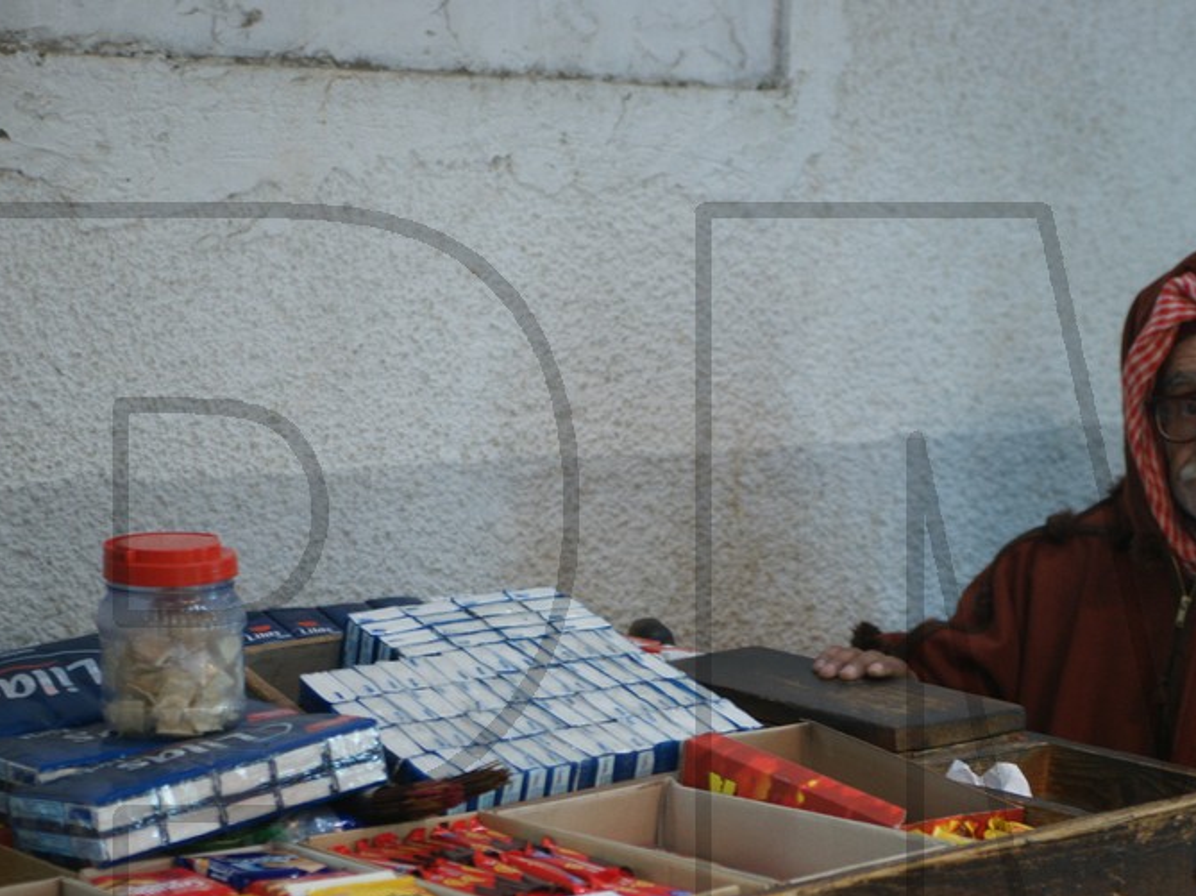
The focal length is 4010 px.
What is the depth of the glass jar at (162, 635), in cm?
335.0
